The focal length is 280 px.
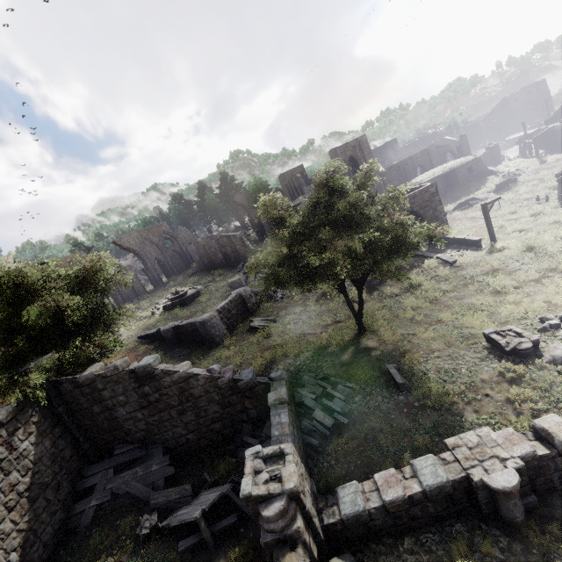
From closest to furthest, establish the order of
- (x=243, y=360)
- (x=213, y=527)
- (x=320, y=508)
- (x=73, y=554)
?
(x=320, y=508), (x=213, y=527), (x=73, y=554), (x=243, y=360)

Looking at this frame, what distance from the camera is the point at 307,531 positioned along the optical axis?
22.5 feet

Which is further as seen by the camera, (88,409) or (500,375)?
(88,409)

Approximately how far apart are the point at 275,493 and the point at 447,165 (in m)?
45.1

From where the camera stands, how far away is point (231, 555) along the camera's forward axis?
7961 mm

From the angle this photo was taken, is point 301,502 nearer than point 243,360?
Yes

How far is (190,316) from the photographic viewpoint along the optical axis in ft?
97.9

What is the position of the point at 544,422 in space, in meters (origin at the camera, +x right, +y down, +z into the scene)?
(7.01, 3.77, 7.46)

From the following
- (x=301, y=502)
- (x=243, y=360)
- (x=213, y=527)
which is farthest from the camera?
(x=243, y=360)

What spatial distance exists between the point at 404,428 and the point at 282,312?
14792mm

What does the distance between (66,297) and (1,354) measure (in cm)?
316

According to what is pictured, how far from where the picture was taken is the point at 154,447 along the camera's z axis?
1241 centimetres

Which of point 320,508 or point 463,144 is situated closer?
point 320,508

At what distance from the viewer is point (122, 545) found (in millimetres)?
9391

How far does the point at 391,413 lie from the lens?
11.2m

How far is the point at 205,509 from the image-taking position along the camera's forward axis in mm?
8727

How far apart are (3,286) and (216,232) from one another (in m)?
65.3

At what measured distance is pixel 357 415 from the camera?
11.7 metres

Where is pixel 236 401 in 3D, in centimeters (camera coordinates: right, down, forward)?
(-191, 520, 1210)

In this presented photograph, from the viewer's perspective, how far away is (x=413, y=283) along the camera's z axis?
19750 mm

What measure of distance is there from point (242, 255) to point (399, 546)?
38.7 meters

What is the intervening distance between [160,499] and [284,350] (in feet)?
30.8

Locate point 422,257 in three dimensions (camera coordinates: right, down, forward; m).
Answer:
(11.59, -1.90, 22.97)
